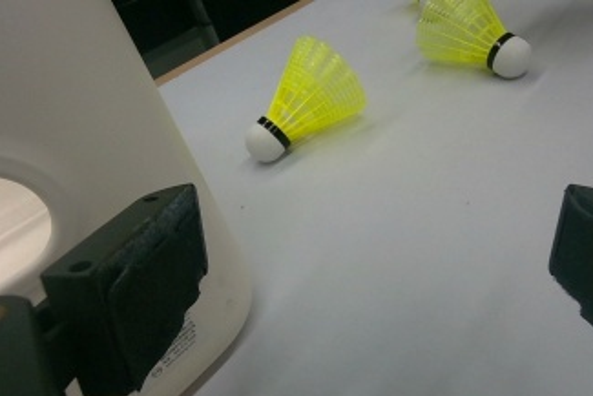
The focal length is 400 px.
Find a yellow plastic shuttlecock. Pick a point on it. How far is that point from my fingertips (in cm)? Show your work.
Where the fingertips would meet: at (367, 202), depth ≈ 10.8 cm
Yellow plastic shuttlecock: at (464, 37), depth ≈ 28.5 cm
Ahead = object depth − fingertip depth = 28.5 − 10.8 = 17.7 cm
Right of the fingertips ≈ 7.8 cm
Down from the fingertips ≈ -12.7 cm
Total distance = √(ahead² + right² + down²) = √(17.7² + 7.8² + (-12.7)²) = 23.1 cm
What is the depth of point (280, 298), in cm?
18.1
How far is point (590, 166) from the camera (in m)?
0.206
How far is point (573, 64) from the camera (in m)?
0.288
